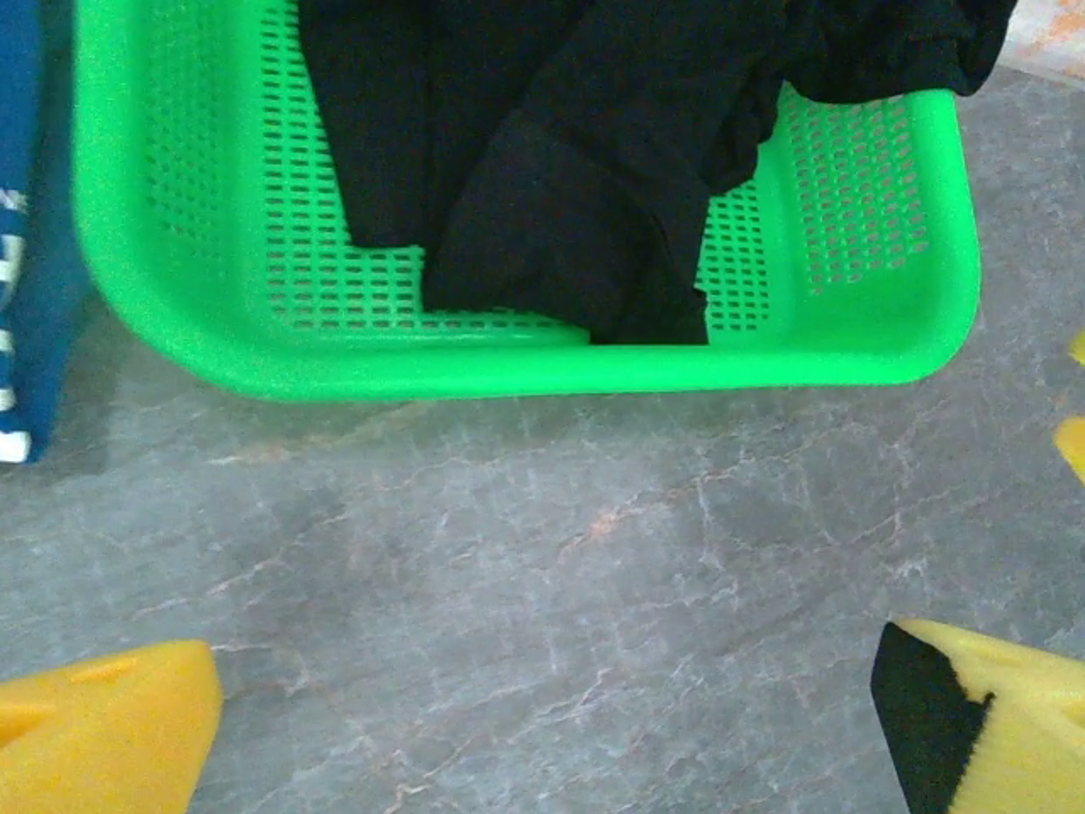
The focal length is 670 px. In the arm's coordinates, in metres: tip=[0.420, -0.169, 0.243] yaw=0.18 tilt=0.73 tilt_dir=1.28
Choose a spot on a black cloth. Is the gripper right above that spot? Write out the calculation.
Black cloth: pixel (548, 143)
Where the gripper would land: (364, 572)
Error right in the picture ≈ 0.076 m
Error up in the picture ≈ 0.203 m
Picture right, in the arm's axes = (cos(yaw), sin(yaw)) = (cos(0.18), sin(0.18)) = (0.984, 0.179)
Picture up, in the arm's axes = (-sin(yaw), cos(yaw)) = (-0.179, 0.984)
Move = error right × picture right + error up × picture up = 0.076 × (0.984, 0.179) + 0.203 × (-0.179, 0.984) = (0.038, 0.213) m
Target = tip + move = (0.420, -0.169) + (0.038, 0.213) = (0.458, 0.044) m
Distance to move = √(0.038² + 0.213²) = 0.216 m
Lined up (within 0.02 m)? 0.216 ≥ 0.02, so no
